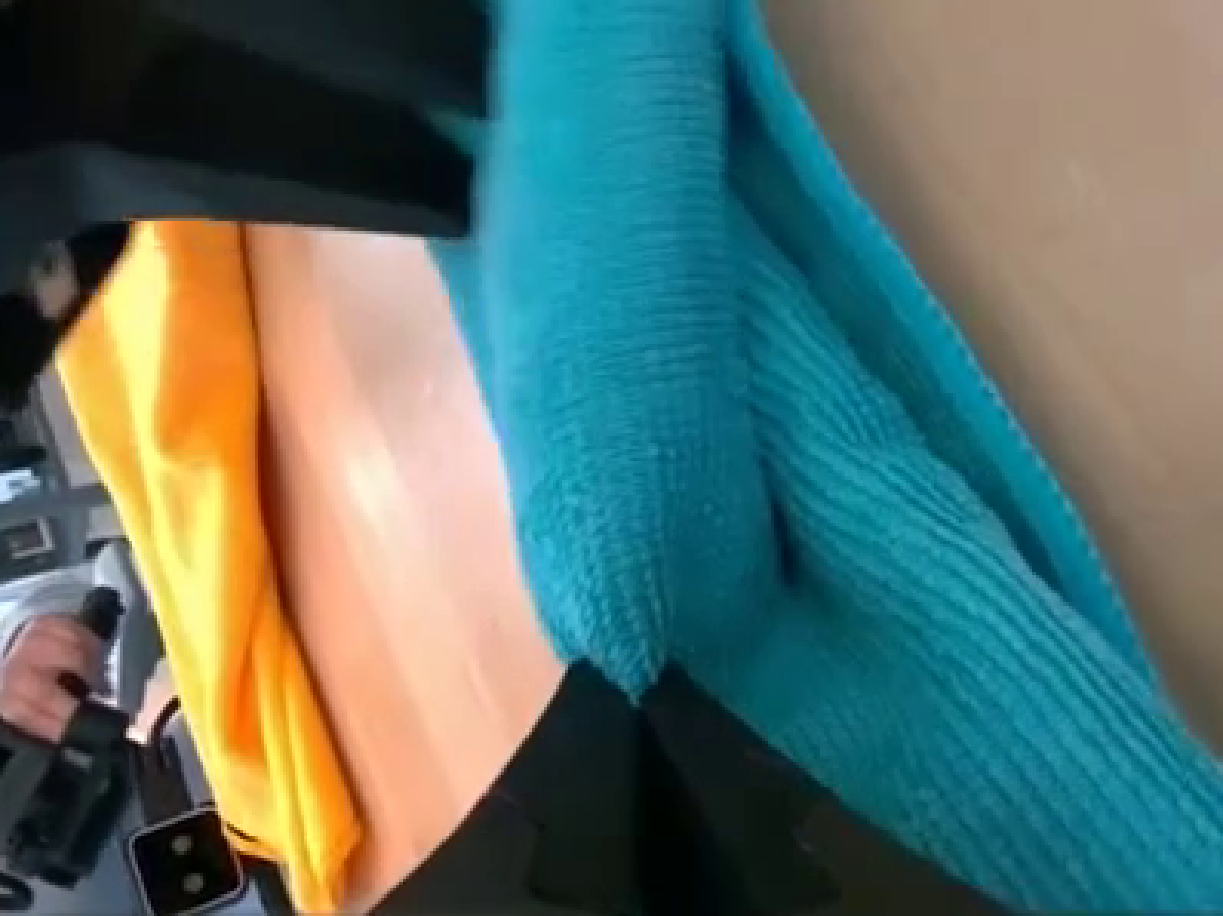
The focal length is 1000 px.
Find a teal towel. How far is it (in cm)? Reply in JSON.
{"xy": [803, 533], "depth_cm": 10.7}
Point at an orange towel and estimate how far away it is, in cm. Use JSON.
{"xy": [161, 355], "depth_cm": 29.0}
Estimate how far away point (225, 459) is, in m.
0.302
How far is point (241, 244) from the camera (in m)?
0.287
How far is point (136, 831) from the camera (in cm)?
45.9
